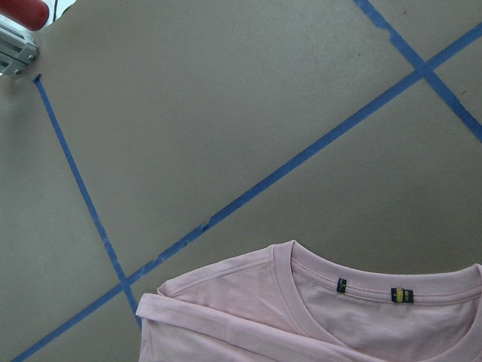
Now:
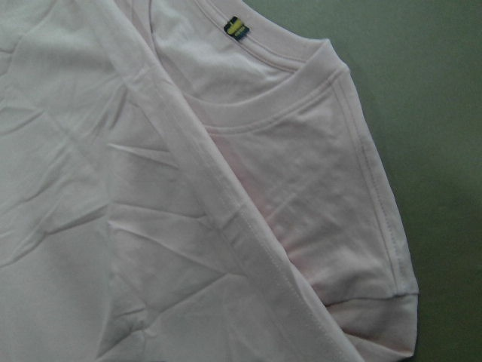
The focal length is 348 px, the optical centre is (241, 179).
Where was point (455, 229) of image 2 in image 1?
out of view
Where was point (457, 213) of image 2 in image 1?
out of view
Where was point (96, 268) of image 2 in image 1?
out of view
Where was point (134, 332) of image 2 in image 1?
out of view
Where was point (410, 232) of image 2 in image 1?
out of view
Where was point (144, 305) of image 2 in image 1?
out of view
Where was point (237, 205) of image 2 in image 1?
out of view
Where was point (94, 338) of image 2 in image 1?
out of view
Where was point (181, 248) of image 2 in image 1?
out of view
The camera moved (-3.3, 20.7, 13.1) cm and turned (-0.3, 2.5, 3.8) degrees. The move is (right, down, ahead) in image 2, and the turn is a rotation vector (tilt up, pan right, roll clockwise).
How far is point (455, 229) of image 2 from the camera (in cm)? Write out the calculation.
Match in image 1: out of view, so can't triangulate
Depth by eye ≈ 18.3 cm
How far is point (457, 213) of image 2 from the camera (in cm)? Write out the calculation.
Match in image 1: out of view, so can't triangulate
Depth by eye ≈ 18.3 cm
